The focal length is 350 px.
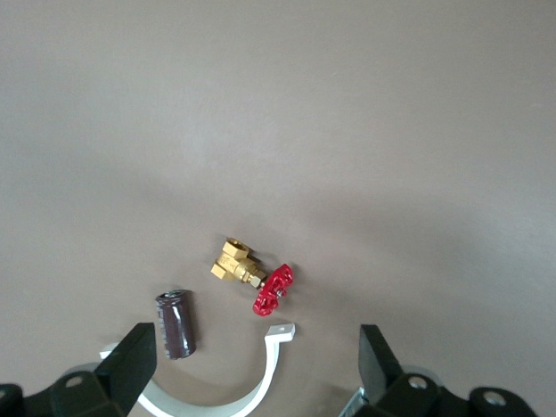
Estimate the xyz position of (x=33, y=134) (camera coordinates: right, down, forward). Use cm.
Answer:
(-25.8, -7.8, 36.3)

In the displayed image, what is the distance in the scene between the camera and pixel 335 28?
1.027ft

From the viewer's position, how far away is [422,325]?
12.76 inches

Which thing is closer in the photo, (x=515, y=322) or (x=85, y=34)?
(x=515, y=322)

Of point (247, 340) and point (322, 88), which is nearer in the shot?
point (322, 88)

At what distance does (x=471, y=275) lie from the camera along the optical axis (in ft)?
1.03

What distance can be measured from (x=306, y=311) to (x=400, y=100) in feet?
0.71

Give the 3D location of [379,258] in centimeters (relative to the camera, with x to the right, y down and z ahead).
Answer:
(9.5, 4.8, 32.5)

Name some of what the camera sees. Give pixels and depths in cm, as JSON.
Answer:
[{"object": "capacitor", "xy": [175, 323], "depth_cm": 33.1}, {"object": "brass valve", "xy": [250, 276], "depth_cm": 31.9}]

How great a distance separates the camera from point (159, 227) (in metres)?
0.35

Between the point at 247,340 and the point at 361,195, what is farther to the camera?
the point at 247,340

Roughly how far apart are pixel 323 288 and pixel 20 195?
0.34m

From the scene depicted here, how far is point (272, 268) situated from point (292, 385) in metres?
0.12

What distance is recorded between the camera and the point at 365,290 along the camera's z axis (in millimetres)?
329

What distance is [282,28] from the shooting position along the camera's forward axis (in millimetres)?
319

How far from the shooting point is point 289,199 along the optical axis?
33.2cm

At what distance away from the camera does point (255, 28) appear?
0.32 metres

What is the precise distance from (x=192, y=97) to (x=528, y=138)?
30.7cm
